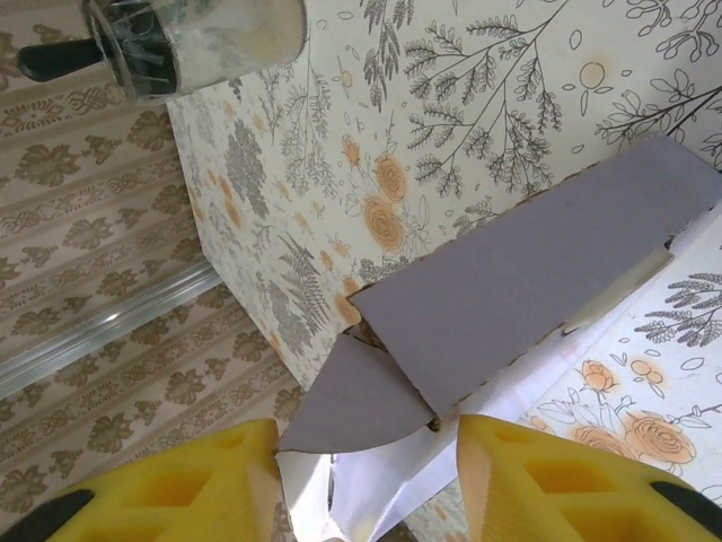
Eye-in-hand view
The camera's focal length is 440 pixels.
I need to line up with the paper box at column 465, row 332. How far sideways? A rough figure will do. Right 2 cm.
which way in the cam pic up or down so the jaws face the paper box Up.
Looking at this photo, what's the depth of the paper box? A rough figure will do. 9 cm.
